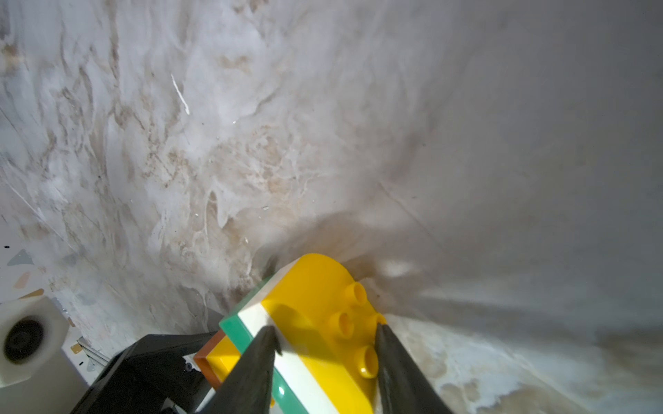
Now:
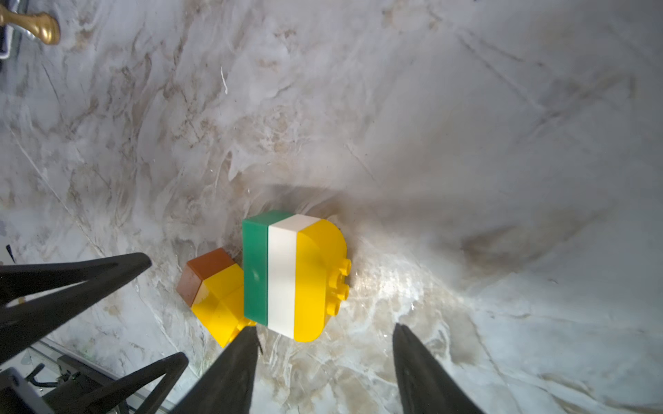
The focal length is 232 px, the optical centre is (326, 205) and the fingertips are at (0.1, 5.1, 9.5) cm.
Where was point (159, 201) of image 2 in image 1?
[151, 246]
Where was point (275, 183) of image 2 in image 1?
[279, 232]
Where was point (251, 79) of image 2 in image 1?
[215, 89]
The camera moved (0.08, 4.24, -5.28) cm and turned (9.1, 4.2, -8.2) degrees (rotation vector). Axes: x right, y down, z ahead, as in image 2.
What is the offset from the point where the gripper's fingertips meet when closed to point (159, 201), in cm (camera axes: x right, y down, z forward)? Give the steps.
Match in image 1: (151, 246)
Lens distortion: small
With the camera's turn undone = (151, 246) rotated by (-9.1, -4.2, 8.2) degrees = (109, 259)
Parallax in y = 259 − 201 = 58 px
Pixels from centre = 259 − 205 = 54 px
Depth = (focal length × move down − pixels from centre × move ahead) / parallax = (232 × 4.24 − 54 × (-5.28)) / 58 = (983.68 − (-285.12)) / 58 = 1268.8 / 58 = 21.9 cm
Right of the camera = (x − centre x) × depth / focal length = (159 − 326) × 21.9 / 232 = -15.8 cm
Down from the camera = (y − centre y) × depth / focal length = (201 − 205) × 21.9 / 232 = -0.4 cm
From the fingertips = (right, down, depth) − fingertips = (-15.8, -0.4, 21.9) − (0.1, 5.1, 9.5) = (-15.9, -5.5, 12.4) cm
Is that point where the fingertips would close? no
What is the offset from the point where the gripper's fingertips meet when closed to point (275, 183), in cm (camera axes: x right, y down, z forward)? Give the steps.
Match in image 1: (279, 232)
Lens distortion: small
With the camera's turn undone = (279, 232) rotated by (-9.1, -4.2, 8.2) degrees = (253, 262)
Parallax in y = 262 − 183 = 79 px
Pixels from centre = 262 − 205 = 57 px
Depth = (focal length × move down − pixels from centre × move ahead) / parallax = (232 × 4.24 − 57 × (-5.28)) / 79 = (983.68 − (-300.96)) / 79 = 1284.64 / 79 = 16.3 cm
Right of the camera = (x − centre x) × depth / focal length = (275 − 326) × 16.3 / 232 = -3.6 cm
Down from the camera = (y − centre y) × depth / focal length = (183 − 205) × 16.3 / 232 = -1.5 cm
From the fingertips = (right, down, depth) − fingertips = (-3.6, -1.5, 16.3) − (0.1, 5.1, 9.5) = (-3.7, -6.6, 6.8) cm
Is that point where the fingertips would close? no
